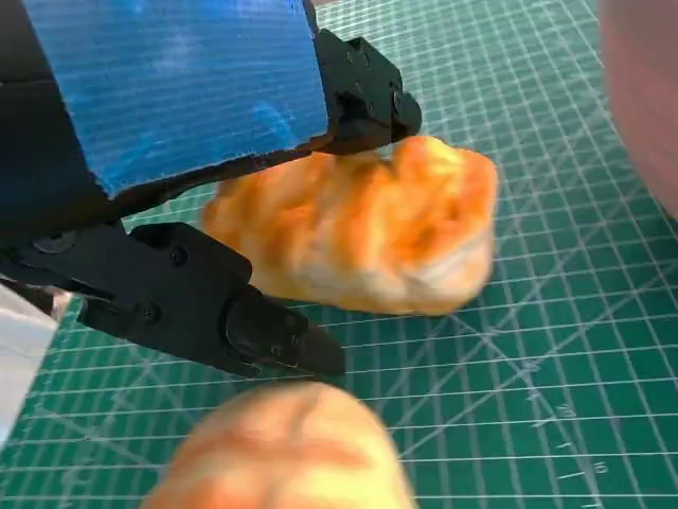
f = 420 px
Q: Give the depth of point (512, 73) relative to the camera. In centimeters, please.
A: 21.8 cm
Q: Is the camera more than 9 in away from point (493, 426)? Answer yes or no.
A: no
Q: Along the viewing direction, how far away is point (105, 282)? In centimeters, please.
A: 7.3 cm
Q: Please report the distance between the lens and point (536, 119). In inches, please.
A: 7.6 in
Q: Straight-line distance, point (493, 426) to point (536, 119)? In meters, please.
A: 0.143 m
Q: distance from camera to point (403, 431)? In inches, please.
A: 5.2 in
